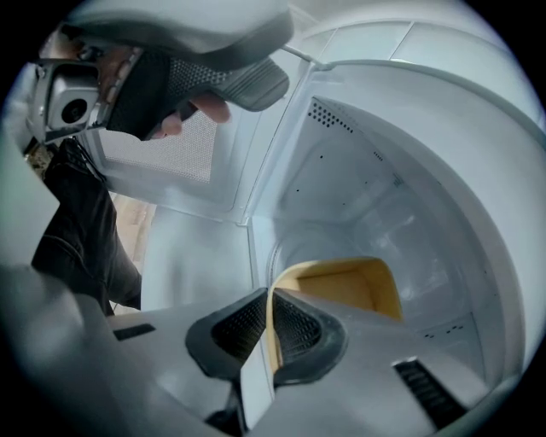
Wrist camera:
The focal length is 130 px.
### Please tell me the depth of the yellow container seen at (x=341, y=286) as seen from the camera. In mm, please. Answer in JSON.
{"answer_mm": 138}

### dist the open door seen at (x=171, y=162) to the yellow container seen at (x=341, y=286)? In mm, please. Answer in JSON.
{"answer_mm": 271}

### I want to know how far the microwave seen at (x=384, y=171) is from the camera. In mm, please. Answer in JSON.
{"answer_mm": 167}

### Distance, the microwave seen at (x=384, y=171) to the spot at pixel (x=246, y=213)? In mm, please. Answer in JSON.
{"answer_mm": 242}

